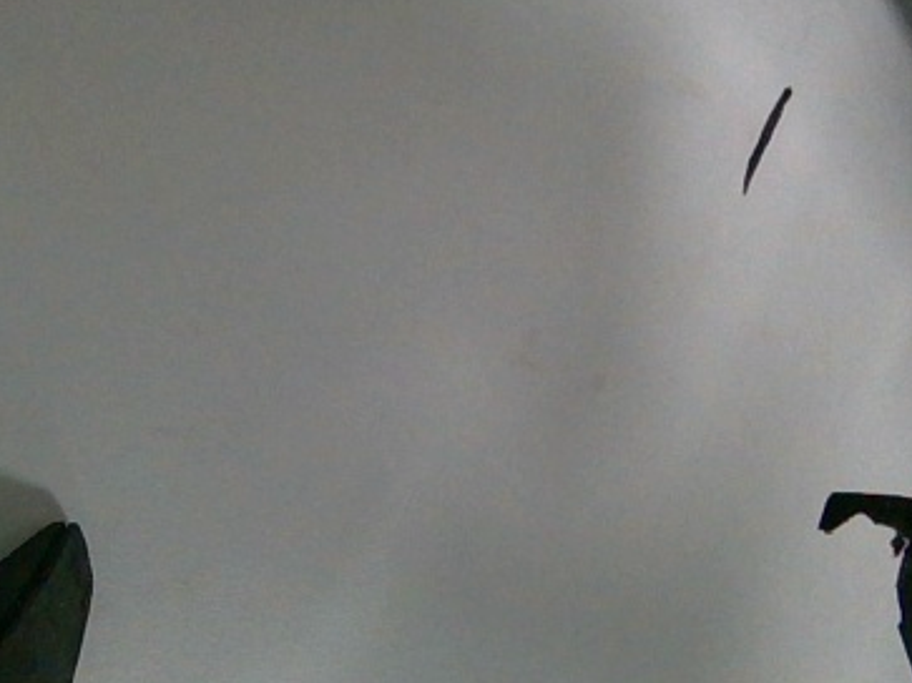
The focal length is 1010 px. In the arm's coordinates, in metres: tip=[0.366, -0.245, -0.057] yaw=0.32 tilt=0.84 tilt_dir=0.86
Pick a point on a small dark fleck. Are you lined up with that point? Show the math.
Small dark fleck: pixel (765, 139)
Going straight down, the gripper lands at: (297, 473)
Error right in the image ≈ 0.101 m
Error up in the image ≈ 0.045 m
Image right, in the arm's axes = (cos(yaw), sin(yaw)) = (cos(0.32), sin(0.32)) = (0.949, 0.315)
Image up, in the arm's axes = (-sin(yaw), cos(yaw)) = (-0.315, 0.949)
Move = error right × image right + error up × image up = 0.101 × (0.949, 0.315) + 0.045 × (-0.315, 0.949) = (0.082, 0.075) m
New position = tip + move = (0.366, -0.245) + (0.082, 0.075) = (0.448, -0.170) m
Distance to move = √(0.082² + 0.075²) = 0.111 m
Lined up (within 0.02 m)? 0.111 ≥ 0.02, so no
